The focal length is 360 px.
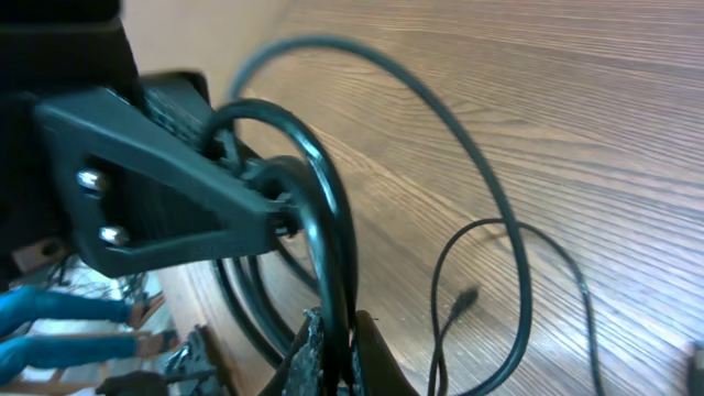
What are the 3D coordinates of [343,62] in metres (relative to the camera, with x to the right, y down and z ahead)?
(-0.010, -0.236, 0.629)

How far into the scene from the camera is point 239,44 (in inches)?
32.51

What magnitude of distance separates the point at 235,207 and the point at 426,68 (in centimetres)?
46.9

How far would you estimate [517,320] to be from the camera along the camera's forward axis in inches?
12.67

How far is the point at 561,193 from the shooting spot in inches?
13.43

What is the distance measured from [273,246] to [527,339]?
297 mm

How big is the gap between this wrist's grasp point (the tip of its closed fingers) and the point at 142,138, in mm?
80

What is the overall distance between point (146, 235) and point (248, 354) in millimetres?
432

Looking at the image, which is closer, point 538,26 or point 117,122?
point 117,122

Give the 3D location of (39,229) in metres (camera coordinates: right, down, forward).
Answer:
(-0.109, 0.012, 0.125)

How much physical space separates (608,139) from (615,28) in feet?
0.43

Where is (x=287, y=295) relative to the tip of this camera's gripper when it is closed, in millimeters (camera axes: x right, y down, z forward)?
(-85, 104, 402)

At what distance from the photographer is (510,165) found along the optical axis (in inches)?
15.00

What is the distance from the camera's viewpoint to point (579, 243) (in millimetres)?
317

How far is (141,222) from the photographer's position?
0.401 ft

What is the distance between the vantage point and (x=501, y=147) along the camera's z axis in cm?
39.5

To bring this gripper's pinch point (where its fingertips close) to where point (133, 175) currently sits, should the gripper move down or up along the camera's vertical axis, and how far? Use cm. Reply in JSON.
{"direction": "up", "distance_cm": 4.1}

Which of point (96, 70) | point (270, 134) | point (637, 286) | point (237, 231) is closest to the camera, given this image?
point (237, 231)

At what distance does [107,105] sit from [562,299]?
1.142 ft

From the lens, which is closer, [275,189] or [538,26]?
[275,189]

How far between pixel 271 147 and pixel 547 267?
490 mm

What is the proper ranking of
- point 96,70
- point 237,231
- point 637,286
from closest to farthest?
point 237,231 < point 96,70 < point 637,286

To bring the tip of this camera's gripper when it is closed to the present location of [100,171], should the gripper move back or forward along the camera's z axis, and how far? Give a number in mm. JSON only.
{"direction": "forward", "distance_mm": 17}

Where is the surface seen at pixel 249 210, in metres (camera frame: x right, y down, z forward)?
(-0.027, 0.004, 0.097)

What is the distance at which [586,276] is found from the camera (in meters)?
0.30

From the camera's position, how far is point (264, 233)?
0.324ft
